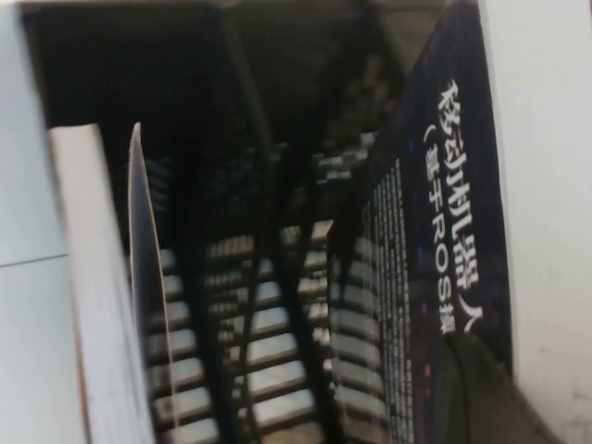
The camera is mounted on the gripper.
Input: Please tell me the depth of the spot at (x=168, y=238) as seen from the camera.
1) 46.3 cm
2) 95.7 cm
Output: 1
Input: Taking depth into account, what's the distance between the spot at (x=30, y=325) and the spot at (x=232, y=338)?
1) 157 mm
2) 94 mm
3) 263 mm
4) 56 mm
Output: 1
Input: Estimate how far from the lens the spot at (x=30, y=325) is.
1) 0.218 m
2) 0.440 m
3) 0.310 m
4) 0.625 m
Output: 2
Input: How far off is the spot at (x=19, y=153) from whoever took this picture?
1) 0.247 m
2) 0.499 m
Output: 2
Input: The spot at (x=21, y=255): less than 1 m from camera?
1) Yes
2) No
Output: 1
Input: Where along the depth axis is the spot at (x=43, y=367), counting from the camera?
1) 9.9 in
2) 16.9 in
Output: 2
